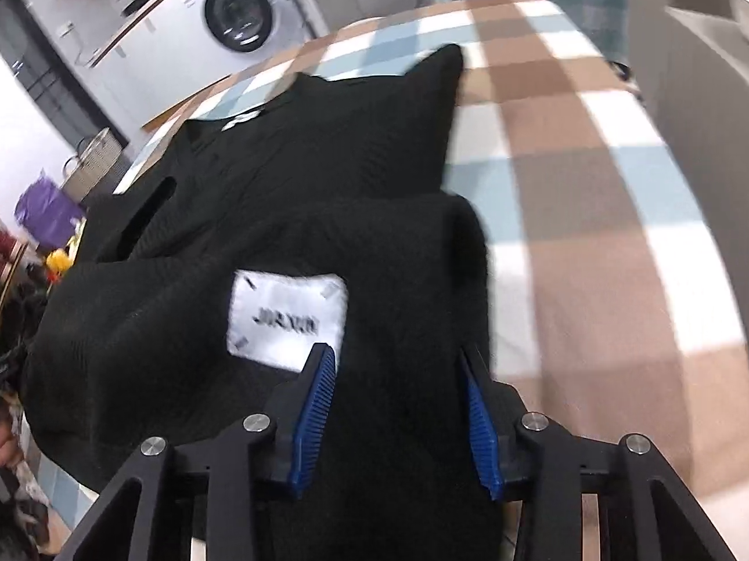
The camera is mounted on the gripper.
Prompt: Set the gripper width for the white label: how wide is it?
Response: about 4.4 centimetres

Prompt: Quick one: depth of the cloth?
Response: about 17.1 centimetres

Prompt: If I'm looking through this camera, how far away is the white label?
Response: about 15.9 centimetres

